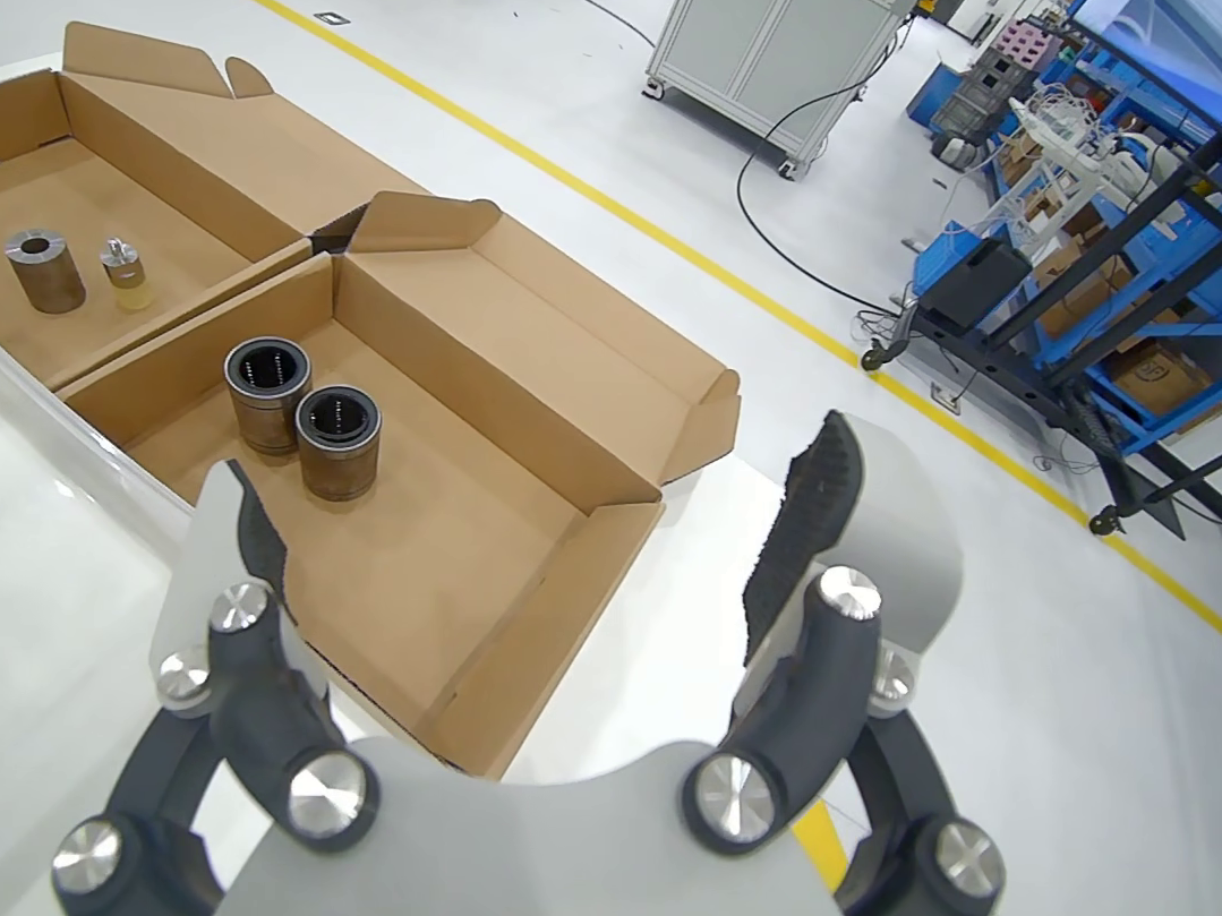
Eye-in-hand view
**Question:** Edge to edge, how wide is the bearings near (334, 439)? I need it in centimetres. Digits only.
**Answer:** 4.9

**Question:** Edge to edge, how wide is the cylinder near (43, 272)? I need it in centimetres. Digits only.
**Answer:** 4.0

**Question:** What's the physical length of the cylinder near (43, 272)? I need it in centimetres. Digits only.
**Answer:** 6.1

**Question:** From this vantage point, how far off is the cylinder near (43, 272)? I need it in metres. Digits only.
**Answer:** 0.373

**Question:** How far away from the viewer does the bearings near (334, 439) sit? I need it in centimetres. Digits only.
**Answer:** 34.0

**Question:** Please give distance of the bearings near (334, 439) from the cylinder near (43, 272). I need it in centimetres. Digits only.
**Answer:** 26.3

